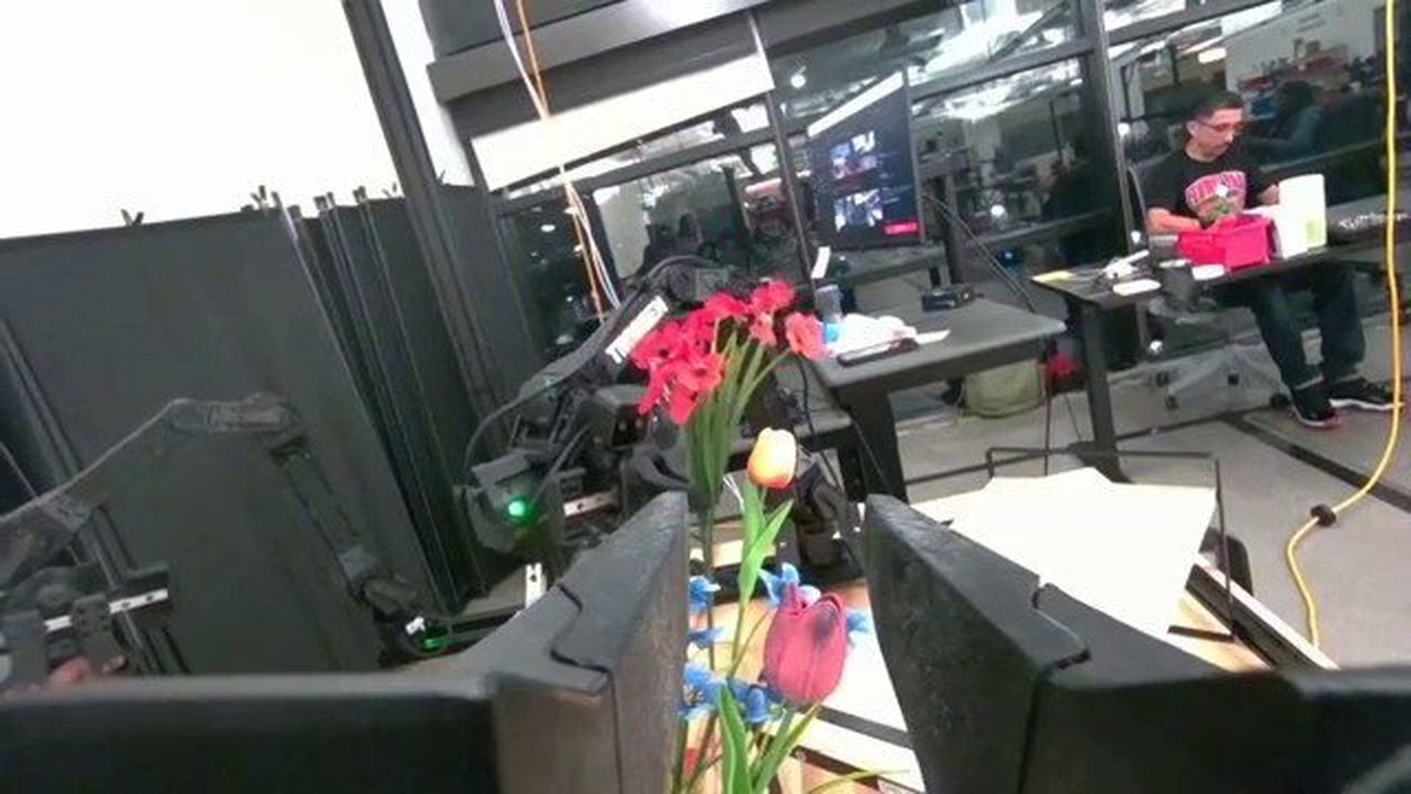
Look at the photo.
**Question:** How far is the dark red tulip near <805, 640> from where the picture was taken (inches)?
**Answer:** 12.0 inches

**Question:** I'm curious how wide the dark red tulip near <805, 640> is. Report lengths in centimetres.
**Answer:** 3.4 centimetres

